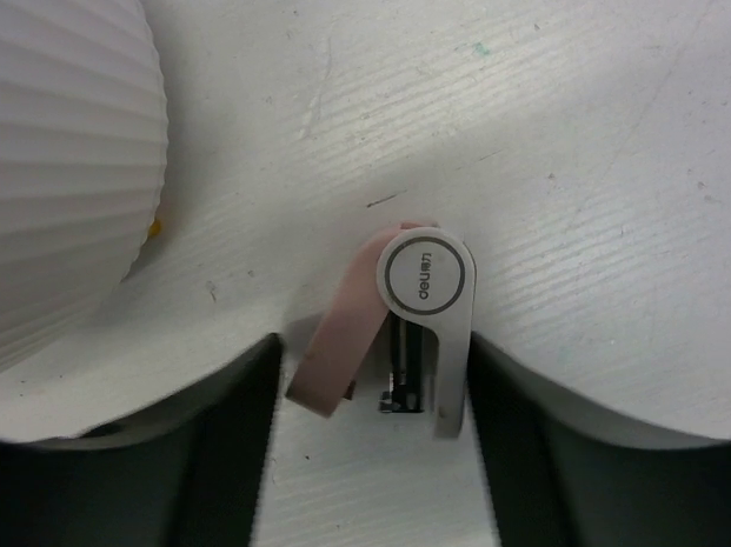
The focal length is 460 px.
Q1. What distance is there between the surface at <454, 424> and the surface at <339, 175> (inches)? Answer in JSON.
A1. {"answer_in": 3.2}

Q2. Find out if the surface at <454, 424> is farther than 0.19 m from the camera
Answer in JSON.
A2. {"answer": false}

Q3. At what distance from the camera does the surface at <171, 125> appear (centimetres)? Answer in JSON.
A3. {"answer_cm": 14.5}

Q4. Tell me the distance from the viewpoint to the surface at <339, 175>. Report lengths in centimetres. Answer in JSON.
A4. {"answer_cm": 14.4}

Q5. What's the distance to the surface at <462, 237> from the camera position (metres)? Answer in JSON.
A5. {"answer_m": 0.145}

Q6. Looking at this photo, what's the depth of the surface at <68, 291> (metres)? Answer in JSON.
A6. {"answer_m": 0.103}

